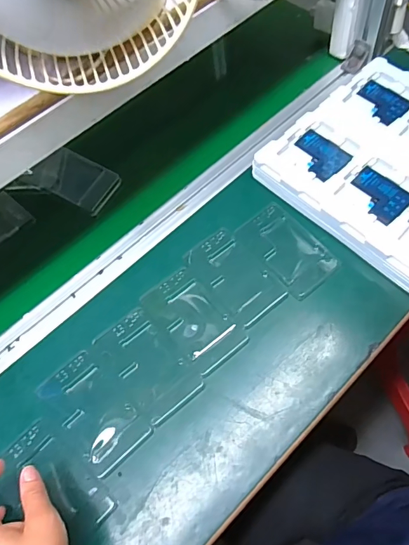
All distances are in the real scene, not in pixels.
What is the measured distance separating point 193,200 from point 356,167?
0.740 feet

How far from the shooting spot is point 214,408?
46.2 cm

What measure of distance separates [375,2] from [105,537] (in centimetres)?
77.1

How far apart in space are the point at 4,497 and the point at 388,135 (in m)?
0.638

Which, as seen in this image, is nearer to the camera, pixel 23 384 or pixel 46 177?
pixel 23 384

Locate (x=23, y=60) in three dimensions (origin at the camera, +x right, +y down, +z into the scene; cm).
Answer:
(-14.7, -17.3, 37.2)

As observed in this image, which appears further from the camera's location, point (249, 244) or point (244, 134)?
point (244, 134)

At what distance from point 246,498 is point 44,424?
0.230 m

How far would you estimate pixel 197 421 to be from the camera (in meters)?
0.456

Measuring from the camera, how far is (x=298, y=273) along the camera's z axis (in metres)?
0.522

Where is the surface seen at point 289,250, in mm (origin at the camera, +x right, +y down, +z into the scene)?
(111, -26, 539)

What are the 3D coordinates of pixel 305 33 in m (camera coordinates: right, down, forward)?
(0.204, -0.468, 0.846)

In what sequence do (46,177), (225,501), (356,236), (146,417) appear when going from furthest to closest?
(46,177)
(356,236)
(146,417)
(225,501)

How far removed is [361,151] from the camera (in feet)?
1.871

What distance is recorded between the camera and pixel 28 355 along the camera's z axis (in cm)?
52.3

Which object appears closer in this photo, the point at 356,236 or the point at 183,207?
the point at 356,236

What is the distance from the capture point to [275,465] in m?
0.427

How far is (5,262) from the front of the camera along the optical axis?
60.4 cm

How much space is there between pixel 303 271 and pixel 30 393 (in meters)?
0.349

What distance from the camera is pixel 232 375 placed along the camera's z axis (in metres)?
0.477

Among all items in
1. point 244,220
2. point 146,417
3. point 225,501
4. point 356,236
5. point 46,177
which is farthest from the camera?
point 46,177

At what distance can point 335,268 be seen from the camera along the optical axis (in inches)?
20.33

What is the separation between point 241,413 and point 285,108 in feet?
1.569
